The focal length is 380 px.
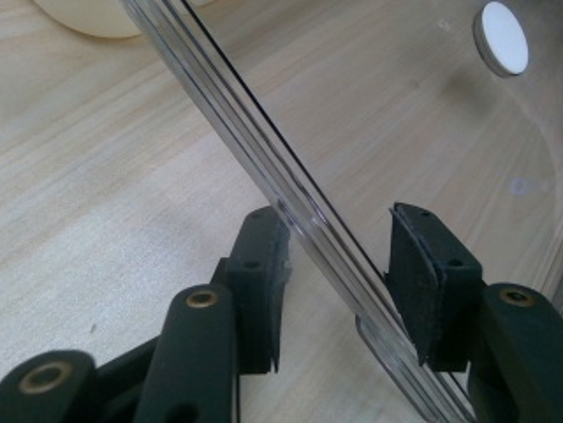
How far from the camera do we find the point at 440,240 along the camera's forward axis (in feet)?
0.268

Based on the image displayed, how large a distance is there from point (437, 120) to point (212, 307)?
0.538 feet

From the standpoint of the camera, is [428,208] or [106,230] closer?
[106,230]

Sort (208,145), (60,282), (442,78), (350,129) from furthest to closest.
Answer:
(442,78), (350,129), (208,145), (60,282)

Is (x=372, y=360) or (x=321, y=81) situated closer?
(x=372, y=360)

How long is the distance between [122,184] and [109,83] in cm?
4.2

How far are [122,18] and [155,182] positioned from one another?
6.3 cm

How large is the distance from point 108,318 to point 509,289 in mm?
104

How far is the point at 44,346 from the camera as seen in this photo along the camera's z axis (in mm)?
107

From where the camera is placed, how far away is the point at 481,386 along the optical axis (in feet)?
0.224

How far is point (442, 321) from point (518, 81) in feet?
0.702

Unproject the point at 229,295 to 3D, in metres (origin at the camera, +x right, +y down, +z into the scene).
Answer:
(-0.009, 0.015, 0.071)

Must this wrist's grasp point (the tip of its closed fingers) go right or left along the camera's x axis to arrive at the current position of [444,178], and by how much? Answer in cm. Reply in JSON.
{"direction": "right", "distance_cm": 6.0}

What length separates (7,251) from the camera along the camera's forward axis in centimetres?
11.3

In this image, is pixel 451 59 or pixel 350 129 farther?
pixel 451 59

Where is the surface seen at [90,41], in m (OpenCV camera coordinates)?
(-0.073, -0.065, 0.149)

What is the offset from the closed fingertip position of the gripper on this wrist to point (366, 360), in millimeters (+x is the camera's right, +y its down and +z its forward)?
(14, 43, 16)

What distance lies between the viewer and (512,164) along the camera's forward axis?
0.630 ft

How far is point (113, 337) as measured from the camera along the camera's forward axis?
112 mm

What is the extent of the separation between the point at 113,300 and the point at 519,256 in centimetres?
16.7

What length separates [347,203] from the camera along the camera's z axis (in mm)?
152

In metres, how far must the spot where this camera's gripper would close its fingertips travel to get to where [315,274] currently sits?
0.028

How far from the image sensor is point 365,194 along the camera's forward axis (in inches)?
6.19

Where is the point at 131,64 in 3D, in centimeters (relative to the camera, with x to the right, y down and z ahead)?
(-5.8, -5.7, 15.1)

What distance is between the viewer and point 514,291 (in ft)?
0.226

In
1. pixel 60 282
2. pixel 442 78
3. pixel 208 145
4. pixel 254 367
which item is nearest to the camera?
pixel 254 367

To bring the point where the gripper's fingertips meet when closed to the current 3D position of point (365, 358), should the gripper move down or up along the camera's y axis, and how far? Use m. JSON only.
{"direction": "down", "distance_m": 0.043}
